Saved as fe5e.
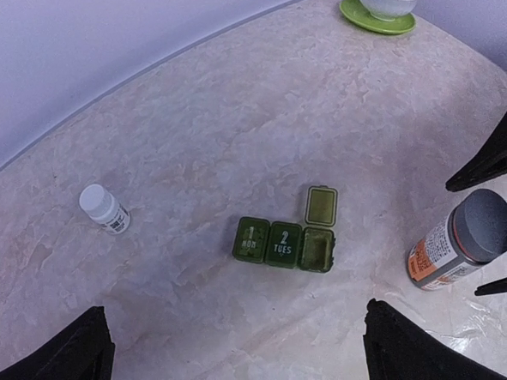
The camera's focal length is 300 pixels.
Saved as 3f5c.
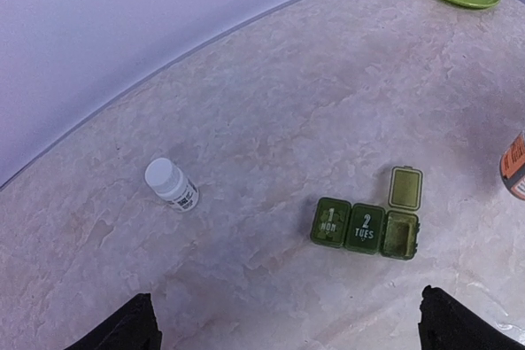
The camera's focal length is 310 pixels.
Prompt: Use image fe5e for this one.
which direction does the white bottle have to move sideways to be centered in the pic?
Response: right

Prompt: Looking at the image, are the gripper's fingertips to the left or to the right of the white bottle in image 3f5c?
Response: right

